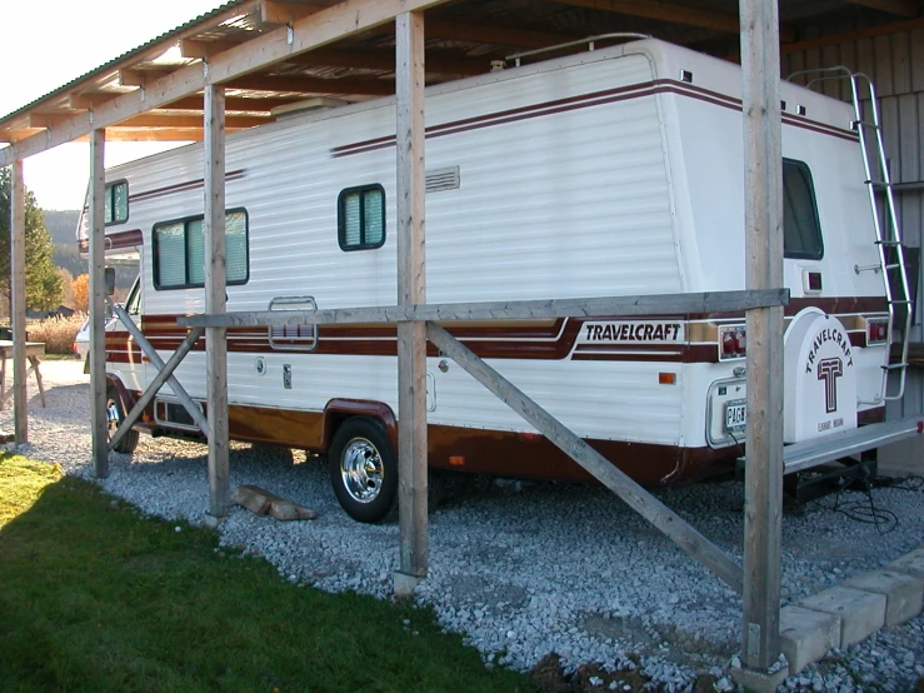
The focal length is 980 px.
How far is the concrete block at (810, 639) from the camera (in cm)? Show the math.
Edges: (794, 605), (794, 674)
Physical span ≈ 28.8 cm
Span in the image = 674 - 605 = 69 px
Depth = focal length · physical span / span in the image = 980 · 28.8 / 69 = 409.0 cm
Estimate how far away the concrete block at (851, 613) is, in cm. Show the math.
Edges: (799, 605), (886, 605)
Physical span ≈ 38.9 cm
Span in the image = 886 - 799 = 87 px
Depth = focal length · physical span / span in the image = 980 · 38.9 / 87 = 438.2 cm
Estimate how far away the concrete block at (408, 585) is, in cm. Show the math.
Edges: (392, 577), (423, 577)
Physical span ≈ 16.8 cm
Span in the image = 423 - 392 = 31 px
Depth = focal length · physical span / span in the image = 980 · 16.8 / 31 = 531.1 cm
